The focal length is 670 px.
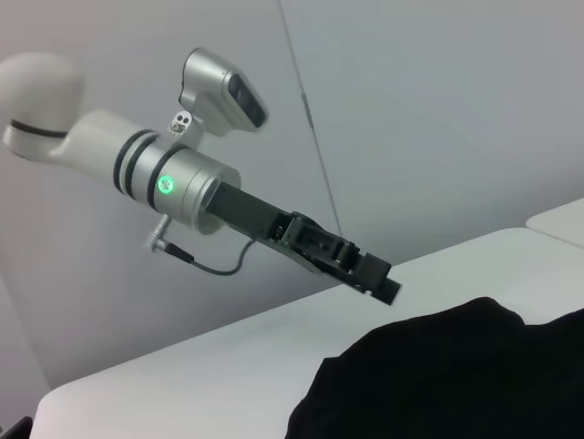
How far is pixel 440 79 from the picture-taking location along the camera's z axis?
2.790 ft

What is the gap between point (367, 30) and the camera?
0.825 meters

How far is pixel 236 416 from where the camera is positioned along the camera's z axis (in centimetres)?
57.8

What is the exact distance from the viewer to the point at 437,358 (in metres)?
0.560

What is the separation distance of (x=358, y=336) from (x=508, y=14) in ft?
1.517

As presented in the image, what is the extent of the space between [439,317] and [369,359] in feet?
0.291

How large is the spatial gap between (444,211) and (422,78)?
0.180 m

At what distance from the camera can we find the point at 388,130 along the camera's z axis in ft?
2.821

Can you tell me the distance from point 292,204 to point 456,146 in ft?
0.751

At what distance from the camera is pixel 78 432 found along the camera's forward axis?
634 millimetres

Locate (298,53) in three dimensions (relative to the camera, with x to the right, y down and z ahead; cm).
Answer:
(0.8, -20.3, 82.3)

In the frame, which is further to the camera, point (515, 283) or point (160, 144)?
point (515, 283)

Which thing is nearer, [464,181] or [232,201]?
[232,201]

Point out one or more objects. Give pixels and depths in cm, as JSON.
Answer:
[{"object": "sleeve", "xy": [452, 388], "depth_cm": 51.2}]

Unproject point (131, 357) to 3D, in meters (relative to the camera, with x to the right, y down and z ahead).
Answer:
(-0.206, 0.178, 0.878)

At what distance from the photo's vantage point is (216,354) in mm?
714

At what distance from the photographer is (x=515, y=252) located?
0.739m

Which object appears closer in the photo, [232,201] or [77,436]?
[232,201]
